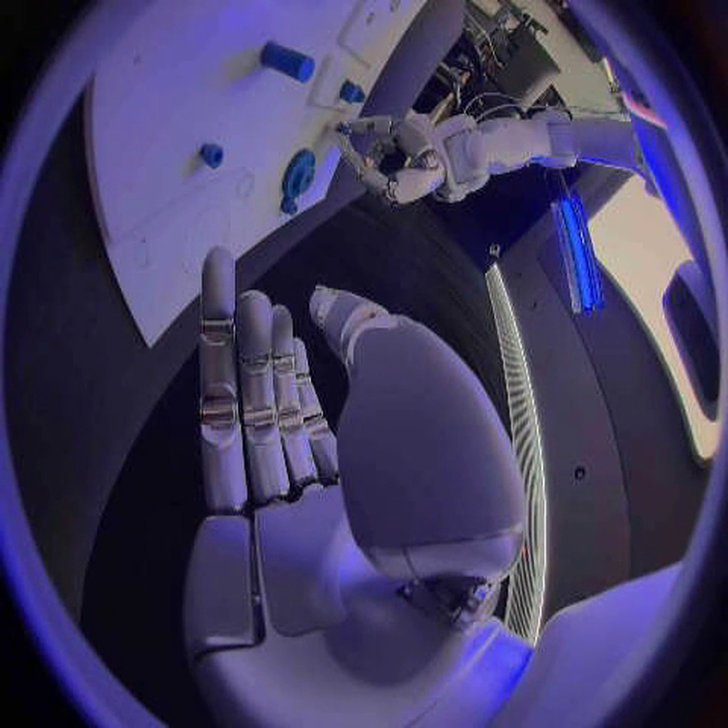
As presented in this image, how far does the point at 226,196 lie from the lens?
0.149 metres

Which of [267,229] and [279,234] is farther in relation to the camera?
[279,234]

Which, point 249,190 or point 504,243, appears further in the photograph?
point 504,243

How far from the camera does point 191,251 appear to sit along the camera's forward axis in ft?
0.478

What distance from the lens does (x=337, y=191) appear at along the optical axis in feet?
1.546

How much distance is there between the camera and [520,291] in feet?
6.975

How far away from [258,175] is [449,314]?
1.602 metres

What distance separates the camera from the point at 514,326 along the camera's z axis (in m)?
2.060

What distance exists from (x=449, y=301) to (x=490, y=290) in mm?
1597

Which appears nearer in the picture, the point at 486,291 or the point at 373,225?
the point at 373,225

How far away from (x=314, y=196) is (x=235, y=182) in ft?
0.775

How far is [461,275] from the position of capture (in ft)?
6.932

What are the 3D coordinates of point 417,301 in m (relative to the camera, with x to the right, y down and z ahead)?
(0.392, -0.336, 1.329)

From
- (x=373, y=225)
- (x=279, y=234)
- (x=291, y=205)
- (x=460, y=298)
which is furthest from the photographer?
(x=460, y=298)

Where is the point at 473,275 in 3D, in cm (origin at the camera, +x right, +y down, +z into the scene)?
(157.5, -97.1, 247.5)

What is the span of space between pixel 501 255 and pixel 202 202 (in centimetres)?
365.7

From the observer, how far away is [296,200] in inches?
11.53

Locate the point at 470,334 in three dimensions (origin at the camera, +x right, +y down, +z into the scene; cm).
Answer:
(97.8, -20.2, 164.3)

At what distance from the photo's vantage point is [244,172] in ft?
0.494

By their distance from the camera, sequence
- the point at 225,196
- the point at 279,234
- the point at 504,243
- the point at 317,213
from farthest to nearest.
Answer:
the point at 504,243 → the point at 317,213 → the point at 279,234 → the point at 225,196

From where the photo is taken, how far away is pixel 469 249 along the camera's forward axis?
2.703m

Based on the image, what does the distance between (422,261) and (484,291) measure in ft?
5.005

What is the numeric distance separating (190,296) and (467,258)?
10.661ft
